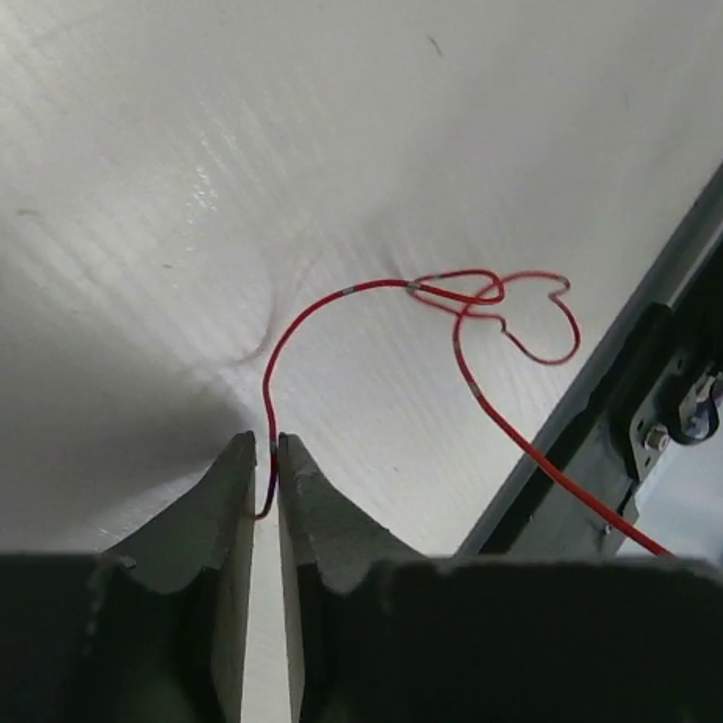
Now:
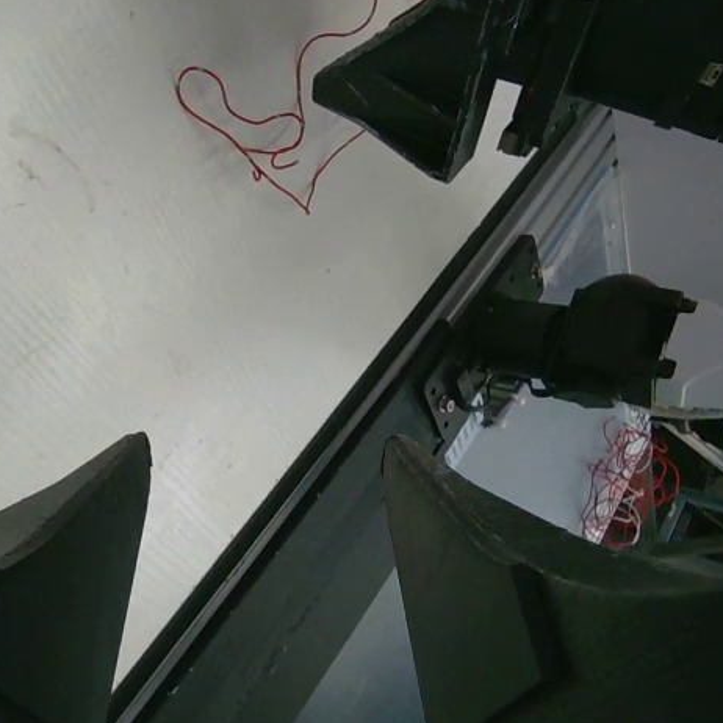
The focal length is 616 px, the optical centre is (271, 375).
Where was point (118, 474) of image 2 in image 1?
on the gripper
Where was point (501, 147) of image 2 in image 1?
moved
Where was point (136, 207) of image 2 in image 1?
[127, 257]
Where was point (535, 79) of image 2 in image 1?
moved
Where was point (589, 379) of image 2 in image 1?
moved
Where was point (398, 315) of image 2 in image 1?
[602, 325]
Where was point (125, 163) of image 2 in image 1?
[86, 154]
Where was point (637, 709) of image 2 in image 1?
on the gripper
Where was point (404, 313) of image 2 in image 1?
[611, 320]
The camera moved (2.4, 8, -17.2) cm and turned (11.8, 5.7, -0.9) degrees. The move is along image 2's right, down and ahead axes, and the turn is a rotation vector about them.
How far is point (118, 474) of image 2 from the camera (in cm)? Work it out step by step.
Match in image 1: it moves with the camera, so can't triangulate
Depth by eye ≈ 11.7 cm
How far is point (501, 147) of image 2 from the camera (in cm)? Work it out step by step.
Match in image 1: it moved, so can't triangulate
Depth by eye ≈ 24.2 cm
